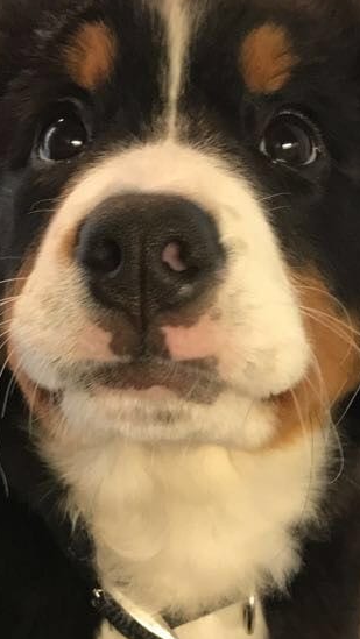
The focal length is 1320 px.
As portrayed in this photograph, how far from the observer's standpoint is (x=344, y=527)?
121 cm

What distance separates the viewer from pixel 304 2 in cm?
110

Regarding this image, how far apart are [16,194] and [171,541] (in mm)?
314

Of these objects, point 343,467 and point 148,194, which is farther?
point 343,467

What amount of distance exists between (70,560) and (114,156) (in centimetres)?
35

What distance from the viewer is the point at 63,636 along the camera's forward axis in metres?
1.10

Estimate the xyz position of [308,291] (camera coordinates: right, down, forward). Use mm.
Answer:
(93, -20, 976)

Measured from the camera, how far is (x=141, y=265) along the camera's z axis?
840 mm

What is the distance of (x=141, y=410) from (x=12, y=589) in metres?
0.28

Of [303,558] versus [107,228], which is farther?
[303,558]

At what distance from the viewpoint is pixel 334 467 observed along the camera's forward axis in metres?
1.15

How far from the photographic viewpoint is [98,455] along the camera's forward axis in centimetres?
105

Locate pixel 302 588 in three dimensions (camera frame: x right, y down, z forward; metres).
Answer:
(0.11, 0.24, 1.18)

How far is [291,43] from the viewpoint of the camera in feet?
3.40

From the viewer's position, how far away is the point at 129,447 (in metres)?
1.05

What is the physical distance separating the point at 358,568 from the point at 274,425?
323 mm

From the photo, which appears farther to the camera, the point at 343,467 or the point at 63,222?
the point at 343,467

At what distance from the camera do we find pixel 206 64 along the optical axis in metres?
1.00

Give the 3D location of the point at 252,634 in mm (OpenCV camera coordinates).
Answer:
(66, 282, 1166)

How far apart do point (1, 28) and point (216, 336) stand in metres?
0.46

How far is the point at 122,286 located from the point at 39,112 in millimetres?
269
